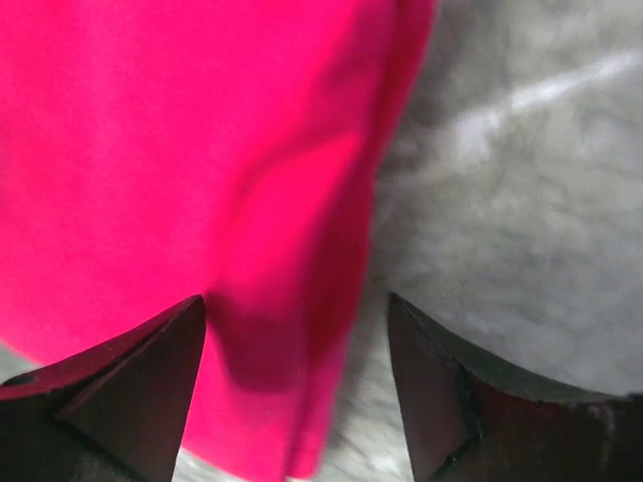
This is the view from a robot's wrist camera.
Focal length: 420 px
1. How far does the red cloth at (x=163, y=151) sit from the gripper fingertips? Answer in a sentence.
Right now, the red cloth at (x=163, y=151) is 7.0 cm from the gripper tips.
